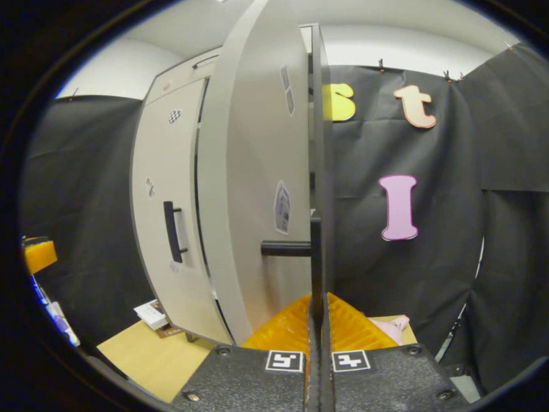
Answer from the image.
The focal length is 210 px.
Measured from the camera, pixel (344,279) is 0.816 m away.
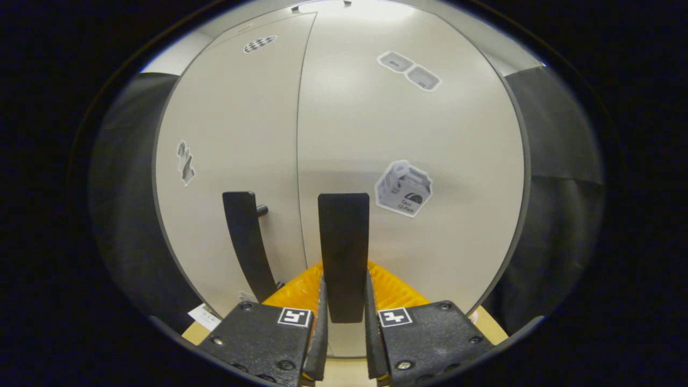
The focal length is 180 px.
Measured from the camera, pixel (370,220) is 0.139 m away.
